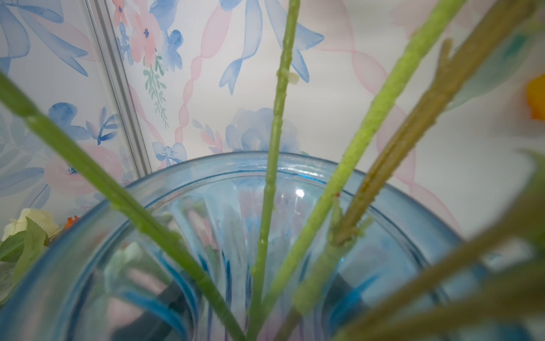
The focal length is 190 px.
### By what amount is pixel (352,91) deeper than pixel (224,295)?
Around 15.1 cm

### how far apart pixel (305,106) and pixel (99,53)
Around 49.4 cm

### What's the depth of pixel (305,106) in this frame?
Around 26.1 cm

### I want the one farther from the camera, pixel (81,138) or pixel (185,13).
Pixel (81,138)

### Report the depth value at pixel (99,53).
Around 43.9 cm

